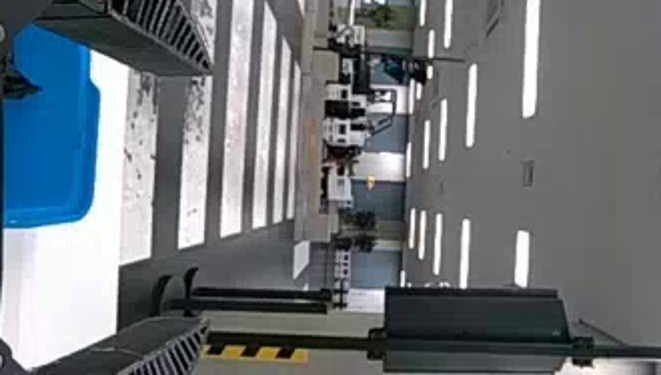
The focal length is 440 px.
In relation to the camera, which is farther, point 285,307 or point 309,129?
point 309,129

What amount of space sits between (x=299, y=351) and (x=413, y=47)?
24.553ft

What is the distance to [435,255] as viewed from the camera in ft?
22.423

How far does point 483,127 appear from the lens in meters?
5.233

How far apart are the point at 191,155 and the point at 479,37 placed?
4.521 metres

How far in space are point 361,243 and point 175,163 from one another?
22.061ft

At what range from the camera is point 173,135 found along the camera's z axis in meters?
2.217

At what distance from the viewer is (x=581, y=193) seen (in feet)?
9.466

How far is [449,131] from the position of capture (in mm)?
6607

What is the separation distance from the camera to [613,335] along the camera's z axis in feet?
7.922

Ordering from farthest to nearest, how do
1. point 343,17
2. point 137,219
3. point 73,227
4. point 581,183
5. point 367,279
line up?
point 367,279, point 343,17, point 581,183, point 137,219, point 73,227

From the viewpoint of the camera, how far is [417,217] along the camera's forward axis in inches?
320.56

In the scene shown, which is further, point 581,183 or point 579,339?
point 581,183

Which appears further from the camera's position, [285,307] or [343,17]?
[343,17]

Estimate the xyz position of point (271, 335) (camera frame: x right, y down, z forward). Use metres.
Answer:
(-0.208, 0.532, 1.563)

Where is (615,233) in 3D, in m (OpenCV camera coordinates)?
(1.720, 0.278, 2.458)

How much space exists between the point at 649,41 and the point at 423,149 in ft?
19.108

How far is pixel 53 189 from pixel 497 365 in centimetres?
155.0

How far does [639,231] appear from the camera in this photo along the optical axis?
2236 mm

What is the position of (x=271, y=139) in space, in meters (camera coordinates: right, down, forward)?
(-0.545, -0.451, 4.158)

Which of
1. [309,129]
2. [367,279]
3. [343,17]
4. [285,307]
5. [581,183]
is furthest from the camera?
[367,279]

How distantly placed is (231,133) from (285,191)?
75.05 inches

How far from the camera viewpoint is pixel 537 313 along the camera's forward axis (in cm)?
152.9
